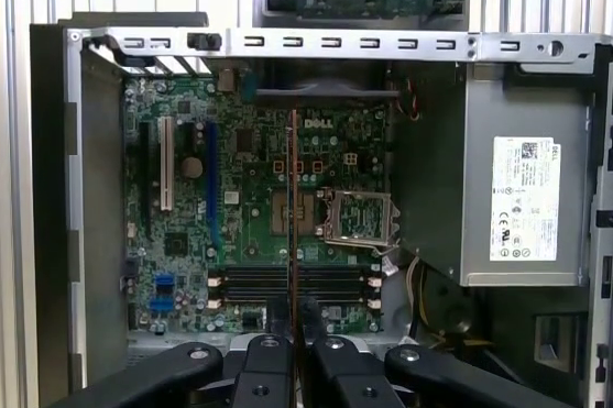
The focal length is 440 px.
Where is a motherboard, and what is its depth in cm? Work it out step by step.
Pixel: (208, 162)
Edge pixels: (126, 205), (392, 206)
Span in the image = sqrt((392 - 126)^2 + (206 - 205)^2) = 266 px
True span ≈ 24.4 cm
Distance = focal length * true span / span in the image = 440 * 24.4 / 266 = 40.4 cm
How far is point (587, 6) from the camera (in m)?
0.414
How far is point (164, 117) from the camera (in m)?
0.394
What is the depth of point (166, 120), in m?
0.392
